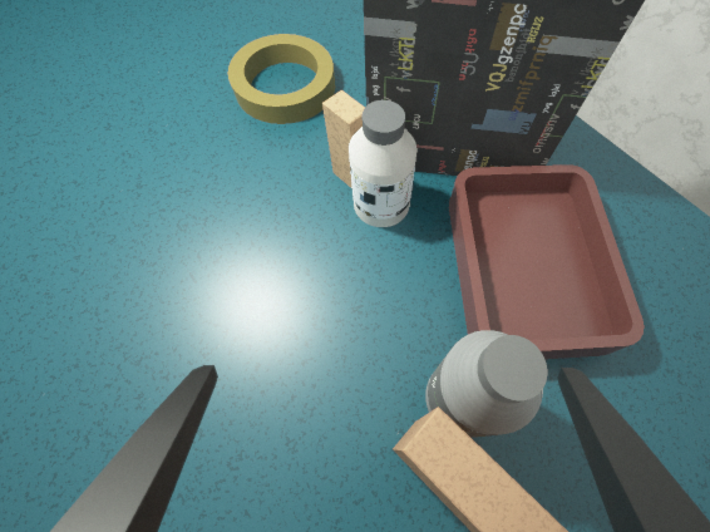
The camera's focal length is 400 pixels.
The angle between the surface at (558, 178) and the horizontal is 89°.
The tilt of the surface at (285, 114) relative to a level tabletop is 90°.
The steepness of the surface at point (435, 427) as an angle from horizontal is 0°.
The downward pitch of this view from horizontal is 66°.
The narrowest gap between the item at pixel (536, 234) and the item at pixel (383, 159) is 37 millimeters.
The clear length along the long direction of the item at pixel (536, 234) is 146 millimeters.
